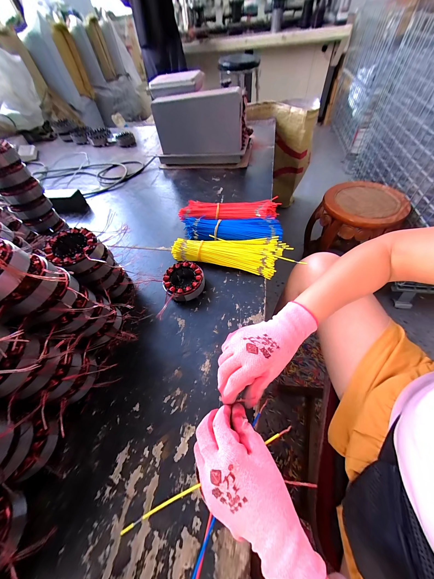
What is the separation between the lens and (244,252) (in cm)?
45.9

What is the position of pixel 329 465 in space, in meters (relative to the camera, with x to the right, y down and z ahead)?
(0.224, 0.350, 0.405)

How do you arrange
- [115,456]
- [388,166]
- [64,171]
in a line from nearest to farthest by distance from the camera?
[115,456]
[64,171]
[388,166]

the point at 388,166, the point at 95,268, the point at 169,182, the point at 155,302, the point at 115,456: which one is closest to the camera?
the point at 115,456

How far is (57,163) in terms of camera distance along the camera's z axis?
3.019ft

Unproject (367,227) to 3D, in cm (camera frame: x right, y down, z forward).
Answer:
(57.5, -23.8, 77.6)

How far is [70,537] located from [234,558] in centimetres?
21.0

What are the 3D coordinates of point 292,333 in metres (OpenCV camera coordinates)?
(0.105, 0.061, 0.281)

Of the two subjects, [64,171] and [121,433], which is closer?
[121,433]

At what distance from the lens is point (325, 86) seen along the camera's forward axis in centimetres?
179.1

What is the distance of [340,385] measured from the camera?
428mm

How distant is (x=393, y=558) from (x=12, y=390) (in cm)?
48.7

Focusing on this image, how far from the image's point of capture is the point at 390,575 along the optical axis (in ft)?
0.757

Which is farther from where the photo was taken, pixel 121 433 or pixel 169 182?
pixel 169 182

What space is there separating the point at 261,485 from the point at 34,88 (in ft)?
6.654

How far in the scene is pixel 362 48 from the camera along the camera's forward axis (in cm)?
128.7

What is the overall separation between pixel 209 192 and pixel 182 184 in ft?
0.381

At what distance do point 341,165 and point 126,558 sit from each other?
7.016 ft

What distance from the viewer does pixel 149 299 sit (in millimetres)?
452

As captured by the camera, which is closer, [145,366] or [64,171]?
[145,366]

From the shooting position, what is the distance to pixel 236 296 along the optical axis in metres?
0.432

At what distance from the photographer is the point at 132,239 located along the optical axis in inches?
22.95

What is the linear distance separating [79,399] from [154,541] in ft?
0.735
